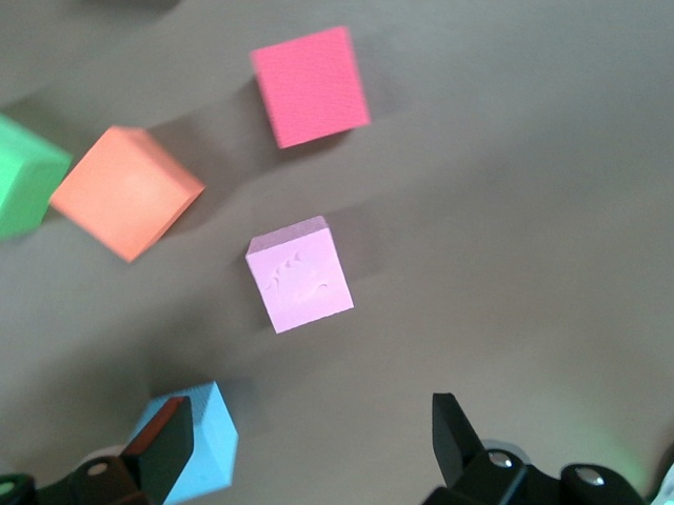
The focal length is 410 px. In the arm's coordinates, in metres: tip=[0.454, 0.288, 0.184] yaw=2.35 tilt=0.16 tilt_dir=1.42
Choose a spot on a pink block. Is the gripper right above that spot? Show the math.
Pink block: pixel (293, 262)
Spot straight below the gripper: (304, 293)
Error right in the image ≈ -0.007 m
Error up in the image ≈ 0.023 m
Image right, in the arm's axes = (cos(yaw), sin(yaw)) = (cos(2.35), sin(2.35)) = (-0.703, 0.711)
Image up, in the arm's axes = (-sin(yaw), cos(yaw)) = (-0.711, -0.703)
Move = error right × image right + error up × image up = -0.007 × (-0.703, 0.711) + 0.023 × (-0.711, -0.703) = (-0.011, -0.021) m
Goal = tip + move = (0.454, 0.288) + (-0.011, -0.021) = (0.443, 0.267) m
Length of the move = √((-0.011)² + (-0.021)²) = 0.024 m
Lined up (within 0.02 m)? 0.024 ≥ 0.02, so no
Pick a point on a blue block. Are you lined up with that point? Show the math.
Blue block: pixel (206, 473)
Spot straight below the gripper: (304, 293)
Error right in the image ≈ -0.080 m
Error up in the image ≈ -0.143 m
Image right, in the arm's axes = (cos(yaw), sin(yaw)) = (cos(2.35), sin(2.35)) = (-0.703, 0.711)
Image up, in the arm's axes = (-sin(yaw), cos(yaw)) = (-0.711, -0.703)
Move = error right × image right + error up × image up = -0.080 × (-0.703, 0.711) + (-0.143) × (-0.711, -0.703) = (0.158, 0.044) m
Goal = tip + move = (0.454, 0.288) + (0.158, 0.044) = (0.612, 0.332) m
Length of the move = √(0.158² + 0.044²) = 0.164 m
Lined up (within 0.02 m)? 0.164 ≥ 0.02, so no
